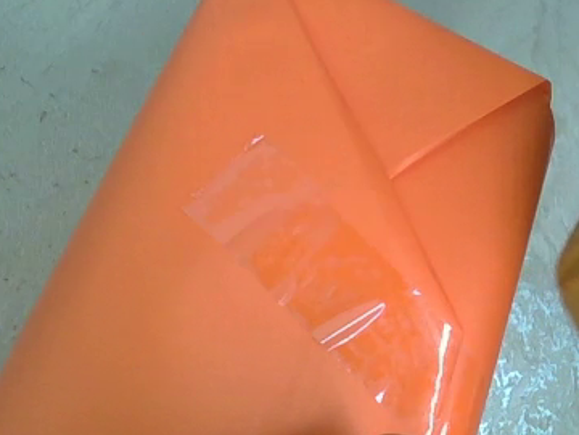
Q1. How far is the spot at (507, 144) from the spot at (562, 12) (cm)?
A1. Around 27.6 cm.

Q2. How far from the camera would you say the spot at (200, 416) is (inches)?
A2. Around 3.5 in.

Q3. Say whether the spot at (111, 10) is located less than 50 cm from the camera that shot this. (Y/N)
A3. Y.

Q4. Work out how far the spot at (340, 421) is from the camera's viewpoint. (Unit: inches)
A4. Around 3.7 in.

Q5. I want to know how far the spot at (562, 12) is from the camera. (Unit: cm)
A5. Around 34.3 cm.

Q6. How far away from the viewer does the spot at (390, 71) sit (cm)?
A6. Around 11.2 cm.

